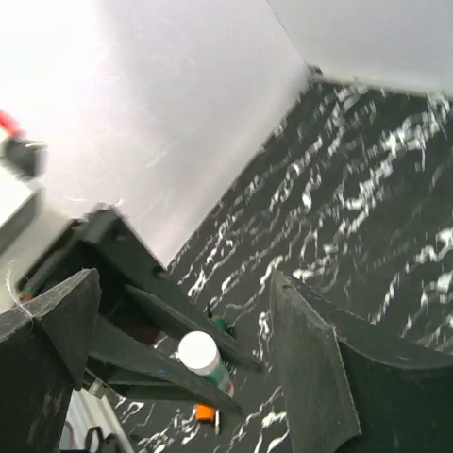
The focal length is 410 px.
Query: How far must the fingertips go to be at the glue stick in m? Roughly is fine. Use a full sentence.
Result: From the fingertips, the distance to the glue stick comes to 0.08 m.
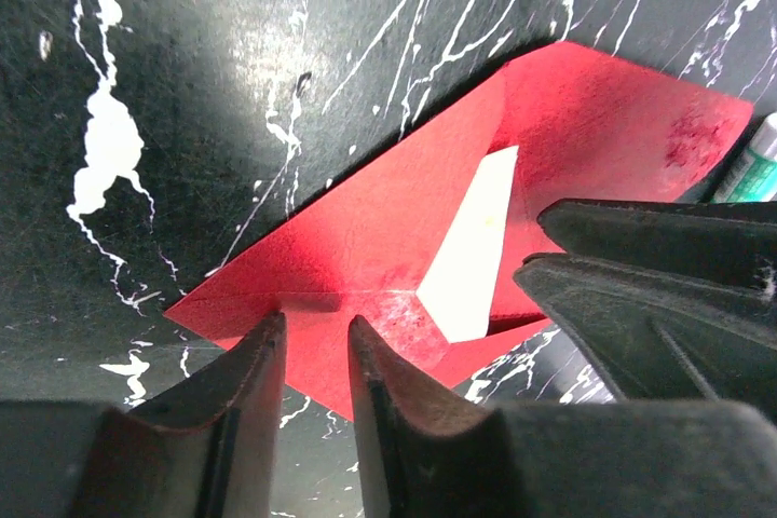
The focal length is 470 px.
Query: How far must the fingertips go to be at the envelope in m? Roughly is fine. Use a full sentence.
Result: From the fingertips, the distance to the envelope comes to 0.03 m.
